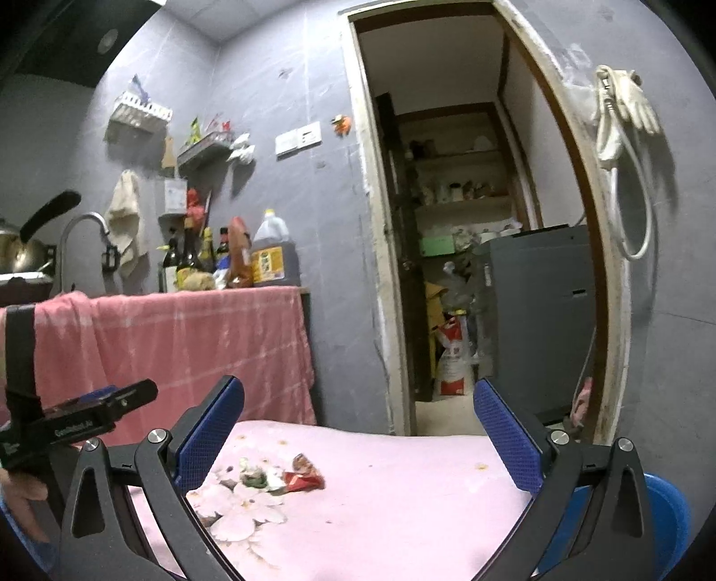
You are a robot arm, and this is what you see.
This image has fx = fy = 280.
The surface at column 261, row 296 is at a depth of 0.590 meters.
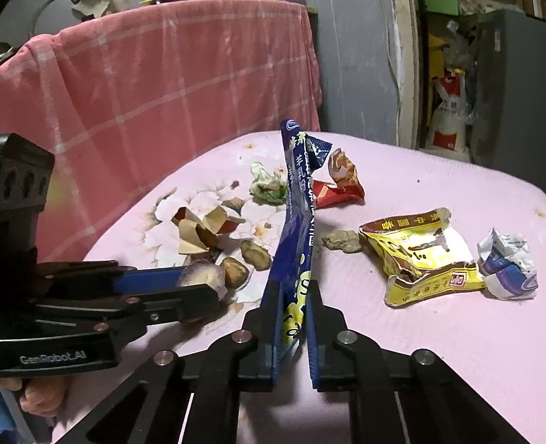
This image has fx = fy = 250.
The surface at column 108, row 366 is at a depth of 0.073 meters.
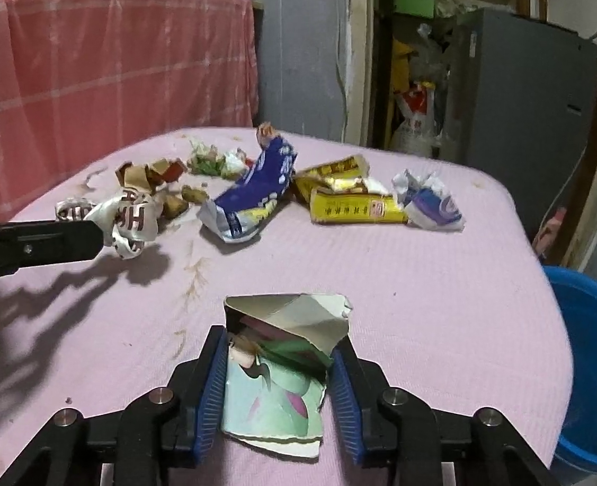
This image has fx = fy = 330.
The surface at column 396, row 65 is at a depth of 1.387 meters.
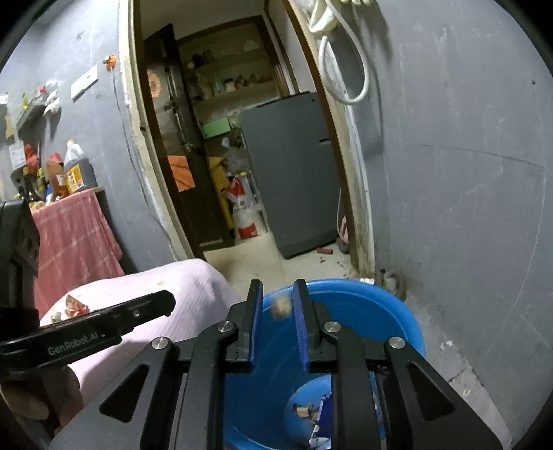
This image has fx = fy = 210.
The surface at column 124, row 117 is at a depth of 0.558 meters.
